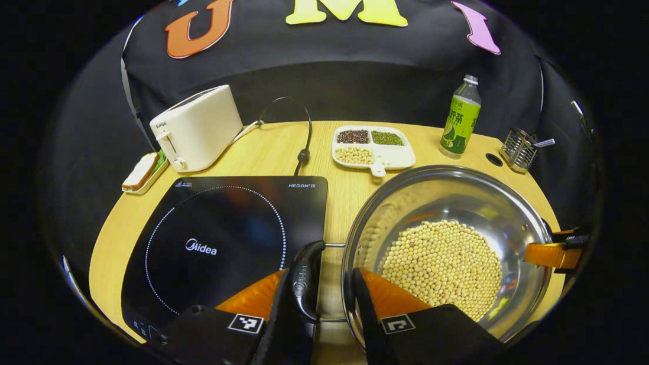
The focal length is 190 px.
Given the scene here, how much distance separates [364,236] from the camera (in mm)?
149

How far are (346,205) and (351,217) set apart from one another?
0.070 feet

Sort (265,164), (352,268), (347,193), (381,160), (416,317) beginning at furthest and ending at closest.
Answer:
(265,164) → (381,160) → (347,193) → (352,268) → (416,317)

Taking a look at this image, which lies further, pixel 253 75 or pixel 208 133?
pixel 253 75

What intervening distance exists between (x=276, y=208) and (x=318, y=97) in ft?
1.347

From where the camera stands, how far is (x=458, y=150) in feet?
0.952

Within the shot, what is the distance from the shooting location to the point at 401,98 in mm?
456

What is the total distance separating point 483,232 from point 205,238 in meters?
0.331

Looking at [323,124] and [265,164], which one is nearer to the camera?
[265,164]

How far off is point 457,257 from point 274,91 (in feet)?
1.858

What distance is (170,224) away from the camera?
174 mm

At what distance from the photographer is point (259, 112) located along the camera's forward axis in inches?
19.79

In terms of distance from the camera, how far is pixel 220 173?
32.1 centimetres

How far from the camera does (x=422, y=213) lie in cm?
19.7

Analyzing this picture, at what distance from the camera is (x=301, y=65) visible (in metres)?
0.405

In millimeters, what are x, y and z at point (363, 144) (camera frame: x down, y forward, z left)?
(-79, 330, -70)

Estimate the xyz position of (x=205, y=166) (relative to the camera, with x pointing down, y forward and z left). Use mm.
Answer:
(-40, 325, 238)

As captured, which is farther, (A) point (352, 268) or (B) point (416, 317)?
(A) point (352, 268)

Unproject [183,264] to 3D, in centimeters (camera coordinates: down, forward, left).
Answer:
(9.1, 13.4, 14.4)

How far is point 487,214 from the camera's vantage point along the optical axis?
6.88 inches

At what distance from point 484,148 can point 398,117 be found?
10.58 inches

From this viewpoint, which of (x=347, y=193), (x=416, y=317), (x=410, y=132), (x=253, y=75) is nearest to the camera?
(x=416, y=317)
